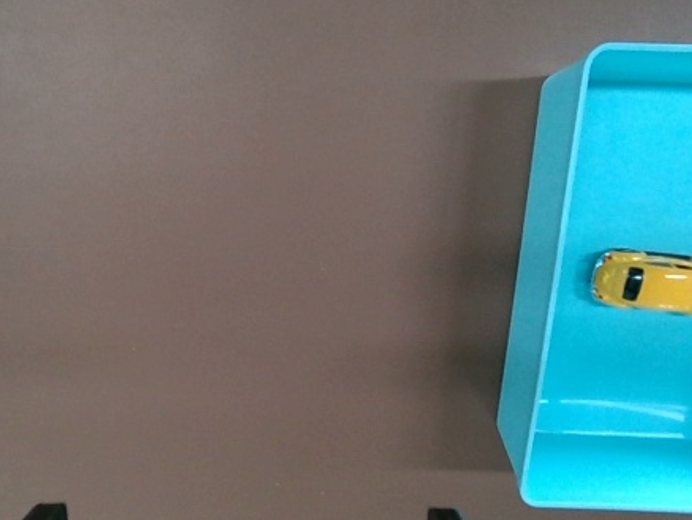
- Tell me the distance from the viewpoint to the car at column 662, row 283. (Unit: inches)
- Somewhere near 19.3 in.
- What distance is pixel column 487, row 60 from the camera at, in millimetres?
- About 487 mm.
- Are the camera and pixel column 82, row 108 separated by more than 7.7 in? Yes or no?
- Yes
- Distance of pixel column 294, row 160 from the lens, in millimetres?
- It's 494 mm away.
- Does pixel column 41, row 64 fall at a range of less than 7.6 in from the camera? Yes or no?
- No
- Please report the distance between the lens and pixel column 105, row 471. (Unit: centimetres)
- It's roughly 54.2 cm from the lens.
